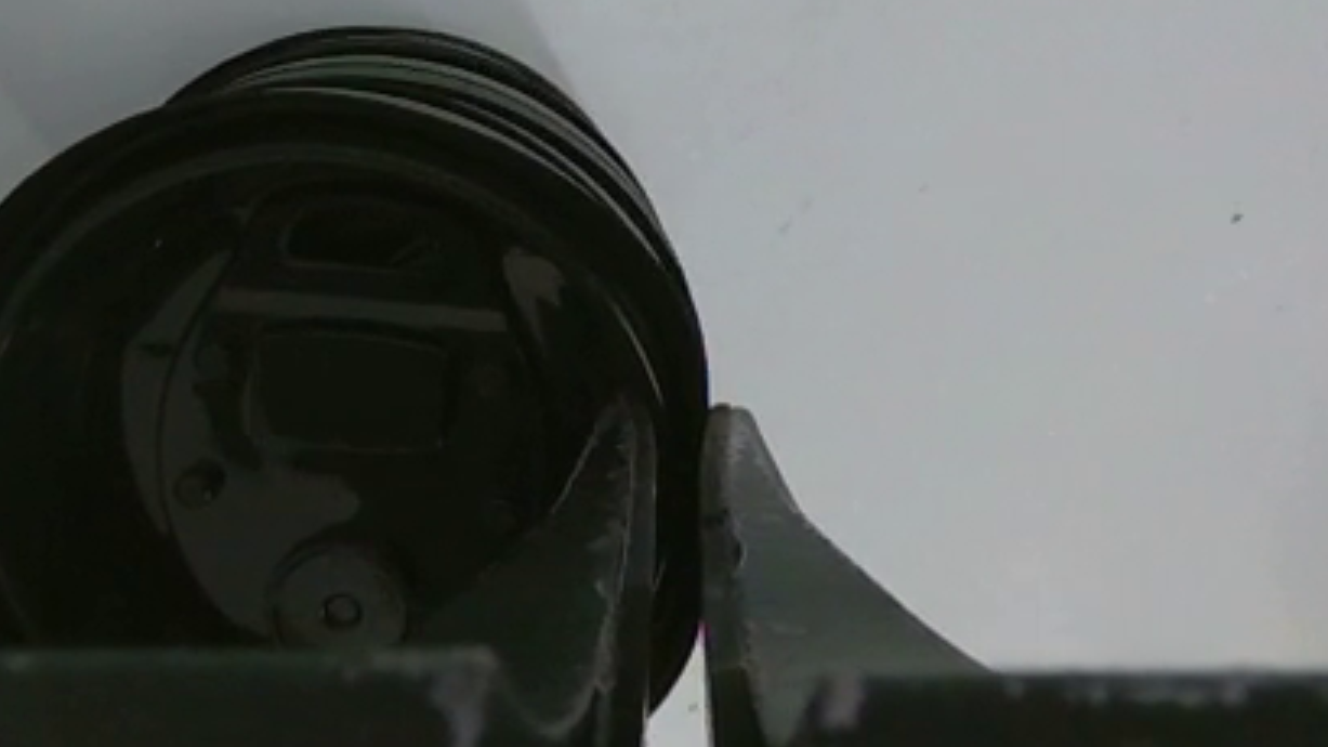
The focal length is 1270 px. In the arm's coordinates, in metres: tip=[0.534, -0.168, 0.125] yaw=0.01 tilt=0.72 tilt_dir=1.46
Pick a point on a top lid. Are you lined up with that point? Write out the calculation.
Top lid: at (300, 345)
Spot straight below the gripper: (631, 291)
Offset right in the picture ≈ -0.046 m
Offset up in the picture ≈ 0.009 m (measured parallel to the ground, though from here the point appears below the landing spot)
Picture right, in the arm's axes = (cos(yaw), sin(yaw)) = (cos(0.01), sin(0.01)) = (1.000, 0.010)
Picture up, in the arm's axes = (-sin(yaw), cos(yaw)) = (-0.010, 1.000)
Move = offset right · picture right + offset up · picture up = -0.046 · (1.000, 0.010) + 0.009 · (-0.010, 1.000) = (-0.046, 0.009) m
Target = tip + move = (0.534, -0.168) + (-0.046, 0.009) = (0.488, -0.159) m
Distance to move = √((-0.046)² + 0.009²) = 0.047 m
Lined up (within 0.02 m)? 0.047 ≥ 0.02, so no
